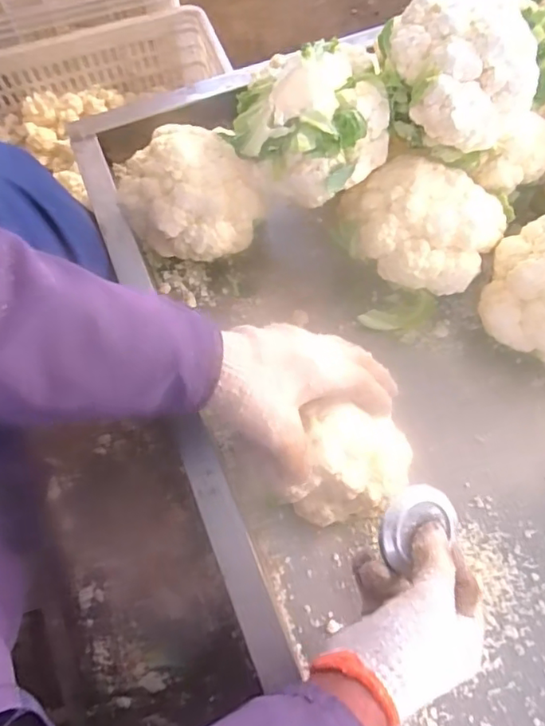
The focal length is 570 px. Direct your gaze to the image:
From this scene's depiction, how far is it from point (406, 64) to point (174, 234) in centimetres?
27.1

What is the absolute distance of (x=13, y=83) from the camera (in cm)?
91.1

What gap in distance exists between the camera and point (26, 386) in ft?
1.23

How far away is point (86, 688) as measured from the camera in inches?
31.09

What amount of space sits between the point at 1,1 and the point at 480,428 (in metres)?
0.96

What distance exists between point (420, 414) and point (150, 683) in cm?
51.4

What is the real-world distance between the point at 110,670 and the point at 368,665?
557 millimetres

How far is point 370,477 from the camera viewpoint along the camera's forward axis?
0.46 m

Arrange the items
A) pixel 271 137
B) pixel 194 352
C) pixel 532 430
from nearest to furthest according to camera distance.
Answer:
pixel 194 352 < pixel 271 137 < pixel 532 430

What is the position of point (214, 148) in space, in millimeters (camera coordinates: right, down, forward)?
(-57, -214, 557)

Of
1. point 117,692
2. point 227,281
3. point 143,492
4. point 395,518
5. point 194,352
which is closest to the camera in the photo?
point 194,352

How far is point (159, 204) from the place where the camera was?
21.80 inches

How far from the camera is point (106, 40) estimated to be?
2.917 feet

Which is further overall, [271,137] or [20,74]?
[20,74]

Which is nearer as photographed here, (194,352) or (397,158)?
(194,352)

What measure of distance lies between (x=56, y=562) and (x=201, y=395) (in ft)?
1.84

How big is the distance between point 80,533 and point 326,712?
59.2 centimetres

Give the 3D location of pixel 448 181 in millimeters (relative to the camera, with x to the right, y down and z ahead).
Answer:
(171, -176, 533)

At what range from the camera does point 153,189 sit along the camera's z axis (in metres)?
0.56

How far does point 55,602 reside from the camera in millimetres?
824

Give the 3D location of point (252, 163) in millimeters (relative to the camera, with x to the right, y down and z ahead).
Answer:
(-18, -189, 528)

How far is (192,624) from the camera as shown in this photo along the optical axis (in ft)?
2.63

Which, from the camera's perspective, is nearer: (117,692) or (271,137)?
(271,137)
